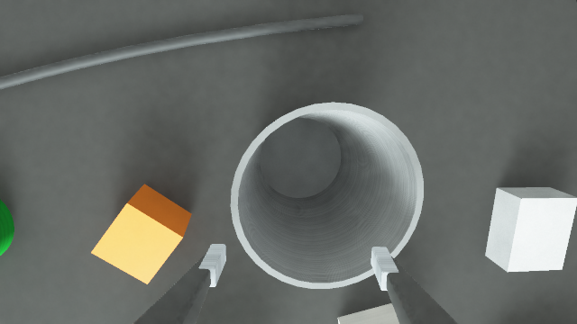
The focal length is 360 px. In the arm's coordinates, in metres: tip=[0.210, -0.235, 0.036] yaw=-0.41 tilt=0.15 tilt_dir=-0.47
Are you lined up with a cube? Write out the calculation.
Cube: at (143, 234)
Spot straight below the gripper: (280, 197)
Offset right in the picture ≈ -0.079 m
Offset up in the picture ≈ -0.009 m
Picture right, in the arm's axes = (cos(yaw), sin(yaw)) = (cos(-0.41), sin(-0.41)) = (0.917, -0.399)
Picture up, in the arm's axes = (-sin(yaw), cos(yaw)) = (0.399, 0.917)
Move = offset right × picture right + offset up × picture up = -0.079 × (0.917, -0.399) + (-0.009) × (0.399, 0.917) = (-0.076, 0.023) m
Goal = tip + move = (0.210, -0.235) + (-0.076, 0.023) = (0.134, -0.212) m
Distance to move = √((-0.076)² + 0.023²) = 0.079 m
Lined up (within 0.02 m)? 0.079 ≥ 0.02, so no
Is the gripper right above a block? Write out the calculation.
Block: at (530, 229)
Spot straight below the gripper: (280, 197)
Offset right in the picture ≈ 0.169 m
Offset up in the picture ≈ -0.025 m
Picture right, in the arm's axes = (cos(yaw), sin(yaw)) = (cos(-0.41), sin(-0.41)) = (0.917, -0.399)
Picture up, in the arm's axes = (-sin(yaw), cos(yaw)) = (0.399, 0.917)
Move = offset right × picture right + offset up × picture up = 0.169 × (0.917, -0.399) + (-0.025) × (0.399, 0.917) = (0.145, -0.090) m
Goal = tip + move = (0.210, -0.235) + (0.145, -0.090) = (0.355, -0.325) m
Distance to move = √(0.145² + (-0.090)²) = 0.171 m
Lined up (within 0.02 m)? 0.171 ≥ 0.02, so no
